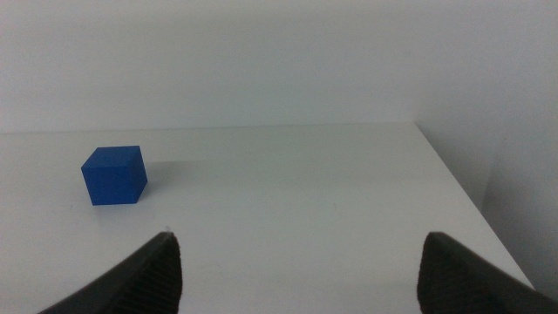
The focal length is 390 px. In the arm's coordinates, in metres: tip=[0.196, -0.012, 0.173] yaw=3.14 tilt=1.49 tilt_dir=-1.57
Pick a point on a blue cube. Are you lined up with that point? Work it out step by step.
Blue cube: at (113, 169)
Spot straight below the gripper: below the picture
Error right in the picture ≈ -0.191 m
Error up in the picture ≈ 0.292 m
Picture right, in the arm's axes = (cos(yaw), sin(yaw)) = (cos(3.14), sin(3.14)) = (-1.000, 0.002)
Picture up, in the arm's axes = (-sin(yaw), cos(yaw)) = (-0.002, -1.000)
Move = error right · picture right + error up · picture up = -0.191 · (-1.000, 0.002) + 0.292 · (-0.002, -1.000) = (0.190, -0.292) m
Goal = tip + move = (0.196, -0.012) + (0.190, -0.292) = (0.386, -0.304) m
Distance to move = √(0.190² + (-0.292)²) = 0.348 m
Lined up (within 0.02 m)? 0.348 ≥ 0.02, so no
